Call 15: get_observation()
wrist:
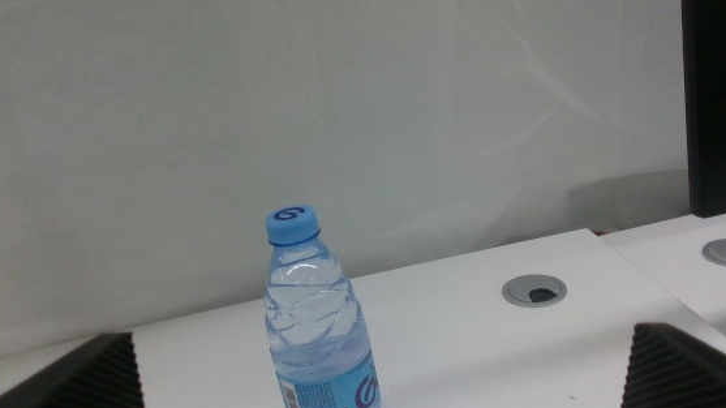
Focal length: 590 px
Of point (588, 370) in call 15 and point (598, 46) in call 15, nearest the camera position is point (588, 370) in call 15.
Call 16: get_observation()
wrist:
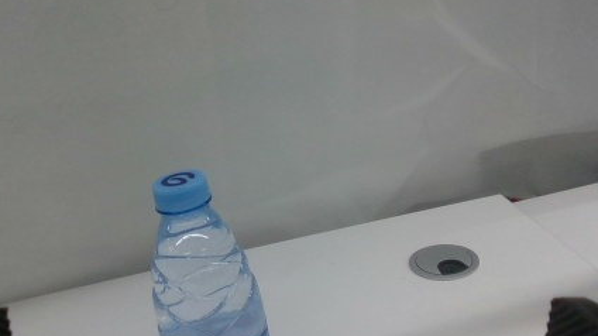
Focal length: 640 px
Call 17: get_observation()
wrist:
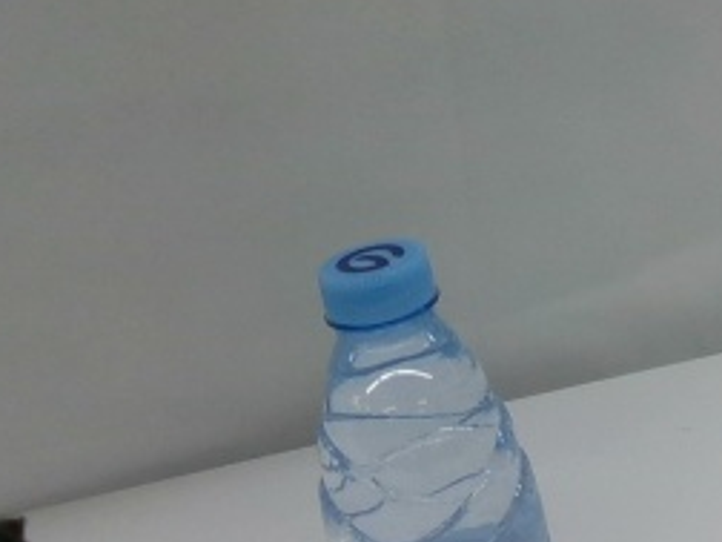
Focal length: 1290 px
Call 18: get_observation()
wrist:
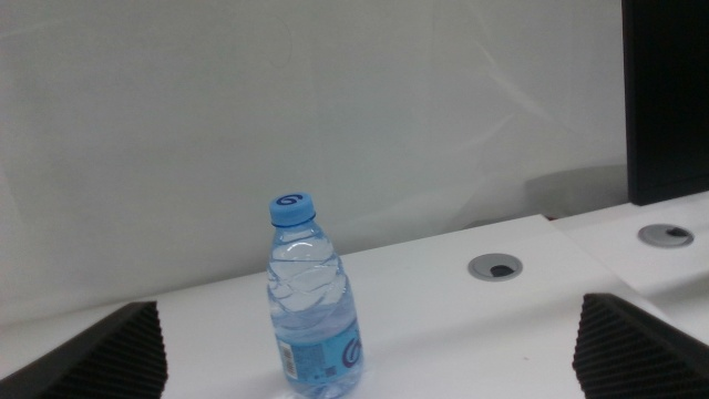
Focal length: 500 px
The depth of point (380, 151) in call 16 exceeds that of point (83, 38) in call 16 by 12.9 centimetres.
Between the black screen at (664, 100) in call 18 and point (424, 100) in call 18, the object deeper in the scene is point (424, 100) in call 18.
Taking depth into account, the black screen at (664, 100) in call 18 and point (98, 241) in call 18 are 60.8 centimetres apart.
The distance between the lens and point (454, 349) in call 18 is 44.1 centimetres.
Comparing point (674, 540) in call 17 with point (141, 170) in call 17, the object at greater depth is point (141, 170) in call 17.
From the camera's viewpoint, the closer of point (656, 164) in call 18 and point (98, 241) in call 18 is point (656, 164) in call 18.
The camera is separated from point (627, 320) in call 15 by 48.7 centimetres.
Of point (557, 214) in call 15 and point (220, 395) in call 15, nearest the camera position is point (220, 395) in call 15.
